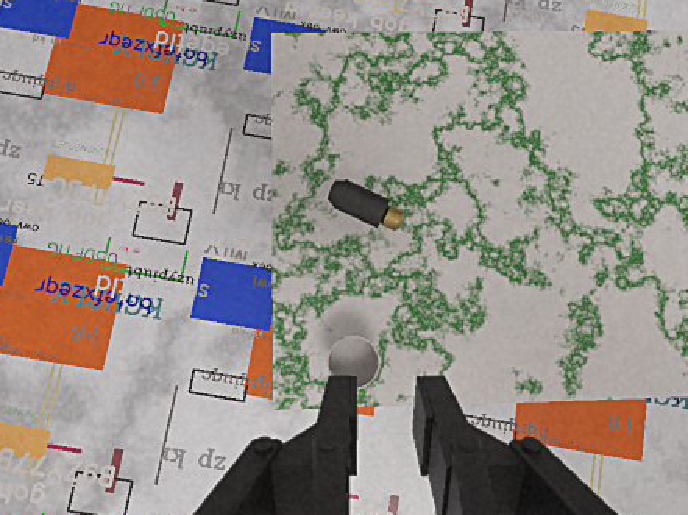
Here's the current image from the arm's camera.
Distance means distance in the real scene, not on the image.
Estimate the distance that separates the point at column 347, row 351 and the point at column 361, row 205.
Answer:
~0.100 m
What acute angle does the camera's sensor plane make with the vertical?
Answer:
~79°
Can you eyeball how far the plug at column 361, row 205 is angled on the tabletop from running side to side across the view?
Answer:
~25°
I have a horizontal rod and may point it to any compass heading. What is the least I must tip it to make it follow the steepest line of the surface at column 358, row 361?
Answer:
~0°
